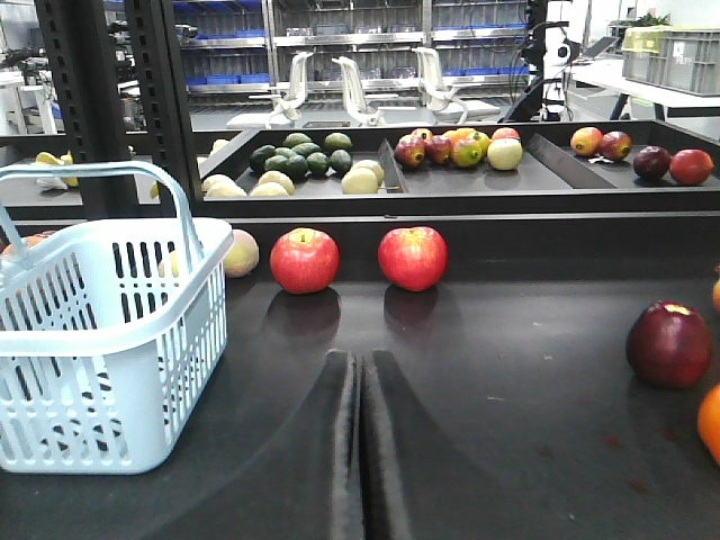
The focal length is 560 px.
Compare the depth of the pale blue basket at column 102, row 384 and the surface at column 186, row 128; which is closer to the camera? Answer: The pale blue basket at column 102, row 384
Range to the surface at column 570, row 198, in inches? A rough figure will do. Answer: 38 inches
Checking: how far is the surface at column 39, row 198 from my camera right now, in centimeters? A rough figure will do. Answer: 131 centimeters
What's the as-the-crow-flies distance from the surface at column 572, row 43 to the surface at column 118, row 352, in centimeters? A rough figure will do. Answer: 215 centimeters
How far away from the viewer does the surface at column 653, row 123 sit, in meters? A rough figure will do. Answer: 1.57 meters
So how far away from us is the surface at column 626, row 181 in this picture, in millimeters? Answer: 1254 millimeters
